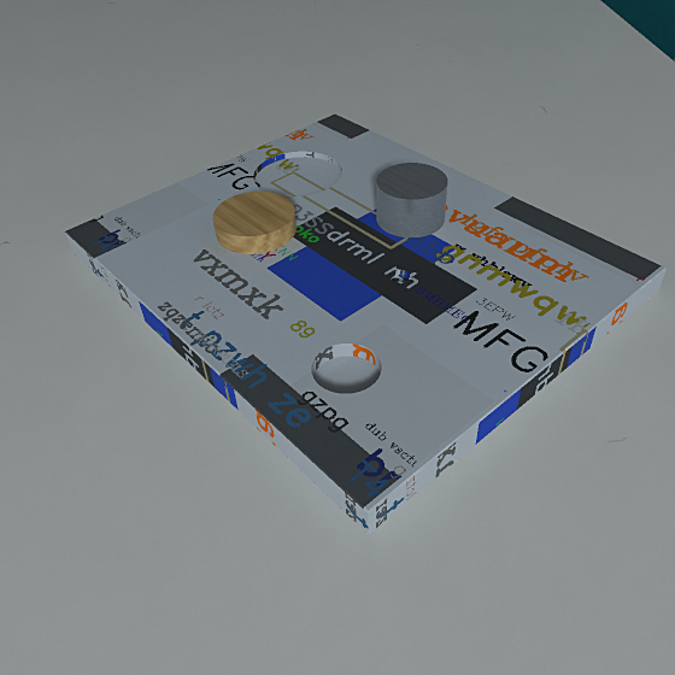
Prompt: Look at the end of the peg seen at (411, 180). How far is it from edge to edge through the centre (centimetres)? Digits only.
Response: 2.9

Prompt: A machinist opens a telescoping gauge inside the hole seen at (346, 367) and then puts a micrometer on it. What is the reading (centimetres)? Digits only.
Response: 2.4

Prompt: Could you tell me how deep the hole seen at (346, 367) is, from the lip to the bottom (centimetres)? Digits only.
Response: 0.6

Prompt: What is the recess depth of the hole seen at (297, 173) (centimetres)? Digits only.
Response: 0.3

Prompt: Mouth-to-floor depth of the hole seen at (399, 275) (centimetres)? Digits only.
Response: 0.4

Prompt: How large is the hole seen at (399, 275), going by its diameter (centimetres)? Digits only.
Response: 0.8

